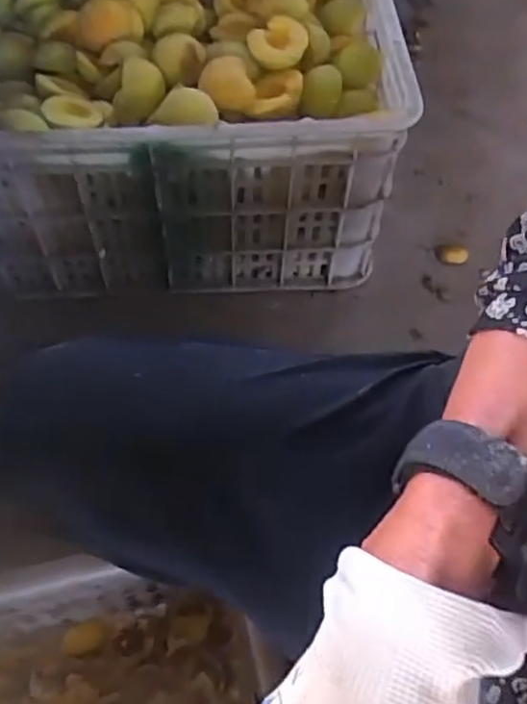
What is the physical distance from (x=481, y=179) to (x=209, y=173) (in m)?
0.514

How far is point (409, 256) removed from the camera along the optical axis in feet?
3.165

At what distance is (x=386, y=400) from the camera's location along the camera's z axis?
40.8cm

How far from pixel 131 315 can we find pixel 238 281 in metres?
0.150

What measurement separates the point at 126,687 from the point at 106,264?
471 mm

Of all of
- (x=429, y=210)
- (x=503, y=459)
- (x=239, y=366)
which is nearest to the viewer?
(x=503, y=459)

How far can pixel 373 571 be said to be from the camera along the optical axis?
0.244 m

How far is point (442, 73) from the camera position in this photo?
1265mm

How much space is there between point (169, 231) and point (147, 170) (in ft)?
0.350

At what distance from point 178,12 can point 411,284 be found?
0.468 m

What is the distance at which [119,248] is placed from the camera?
0.801 meters

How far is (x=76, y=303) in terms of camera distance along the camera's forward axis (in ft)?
2.870

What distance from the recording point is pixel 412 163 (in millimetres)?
1005

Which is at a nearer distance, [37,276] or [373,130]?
[373,130]

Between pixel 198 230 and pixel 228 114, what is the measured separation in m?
0.141

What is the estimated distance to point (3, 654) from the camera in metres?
0.534

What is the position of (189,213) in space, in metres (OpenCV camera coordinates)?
(-0.085, -0.161, 0.771)

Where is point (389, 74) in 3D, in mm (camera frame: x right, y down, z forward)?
(137, -303, 734)

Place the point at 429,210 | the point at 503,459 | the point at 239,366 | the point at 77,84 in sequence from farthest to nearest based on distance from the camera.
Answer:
the point at 429,210 > the point at 77,84 > the point at 239,366 > the point at 503,459

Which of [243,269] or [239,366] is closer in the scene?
[239,366]

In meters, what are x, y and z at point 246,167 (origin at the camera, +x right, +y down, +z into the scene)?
(-0.018, -0.196, 0.713)

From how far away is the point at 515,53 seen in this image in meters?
1.360
